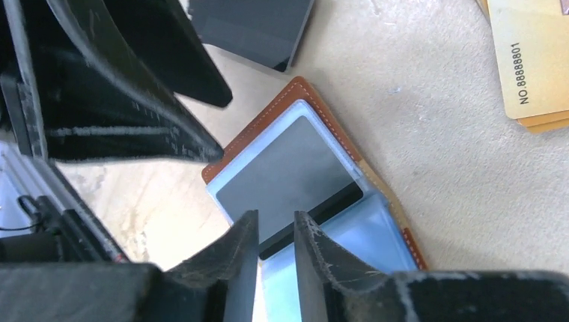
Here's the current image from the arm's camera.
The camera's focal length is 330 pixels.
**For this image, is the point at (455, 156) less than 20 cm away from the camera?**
Yes

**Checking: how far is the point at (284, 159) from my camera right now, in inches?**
7.0 in

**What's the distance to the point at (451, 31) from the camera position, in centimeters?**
15.4 cm

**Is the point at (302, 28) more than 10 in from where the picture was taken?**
No

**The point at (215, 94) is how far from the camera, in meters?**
0.187 m

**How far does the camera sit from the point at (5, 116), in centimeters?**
12.4 cm

